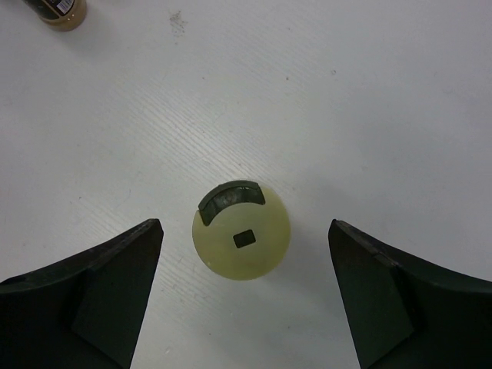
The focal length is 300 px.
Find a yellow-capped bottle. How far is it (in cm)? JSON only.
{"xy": [242, 240], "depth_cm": 13.9}
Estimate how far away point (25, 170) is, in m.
0.250
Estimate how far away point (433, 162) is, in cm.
24.4
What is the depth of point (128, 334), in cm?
10.9
